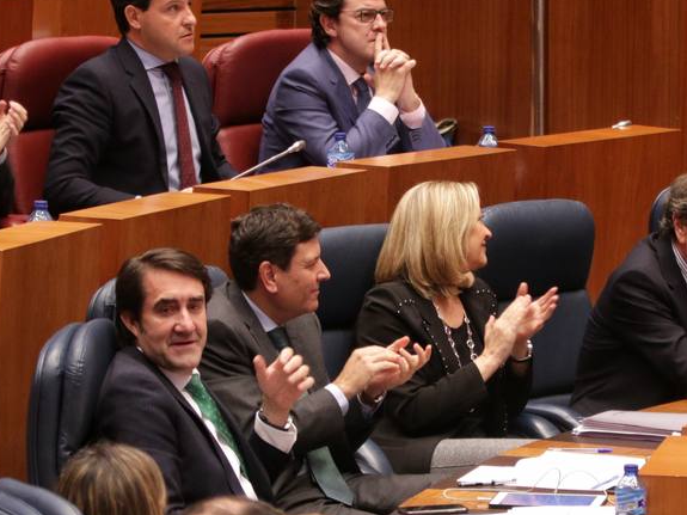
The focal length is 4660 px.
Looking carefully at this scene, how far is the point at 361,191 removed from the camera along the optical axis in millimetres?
10933

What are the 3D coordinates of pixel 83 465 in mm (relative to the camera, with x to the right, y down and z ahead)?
(-370, 296, 6631)

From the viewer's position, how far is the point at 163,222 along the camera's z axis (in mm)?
9909

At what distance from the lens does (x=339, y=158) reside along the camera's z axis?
39.5 ft

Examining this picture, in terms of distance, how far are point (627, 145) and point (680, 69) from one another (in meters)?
1.77

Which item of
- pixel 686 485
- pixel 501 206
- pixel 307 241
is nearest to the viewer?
pixel 686 485

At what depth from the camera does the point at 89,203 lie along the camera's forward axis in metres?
11.5

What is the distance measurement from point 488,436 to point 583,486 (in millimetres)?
1664

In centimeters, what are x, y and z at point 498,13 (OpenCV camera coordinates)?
(53, -83, 1578)

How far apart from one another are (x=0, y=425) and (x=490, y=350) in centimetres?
115

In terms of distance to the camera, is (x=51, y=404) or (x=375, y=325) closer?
(x=51, y=404)

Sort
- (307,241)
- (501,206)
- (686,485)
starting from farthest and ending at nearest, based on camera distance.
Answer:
(501,206)
(307,241)
(686,485)

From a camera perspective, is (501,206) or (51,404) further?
(501,206)

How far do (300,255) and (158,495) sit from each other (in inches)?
101

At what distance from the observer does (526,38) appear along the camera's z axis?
50.9ft

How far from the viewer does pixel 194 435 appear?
8.25m

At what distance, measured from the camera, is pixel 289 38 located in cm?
1365

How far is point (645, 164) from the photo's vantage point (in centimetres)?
1245

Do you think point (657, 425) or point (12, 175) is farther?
point (12, 175)

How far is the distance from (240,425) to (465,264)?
1302 millimetres

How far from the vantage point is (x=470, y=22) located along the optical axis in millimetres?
16096

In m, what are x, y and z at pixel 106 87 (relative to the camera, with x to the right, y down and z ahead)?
(-0.60, -0.43, 11.79)

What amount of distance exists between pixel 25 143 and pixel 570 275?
2.08m
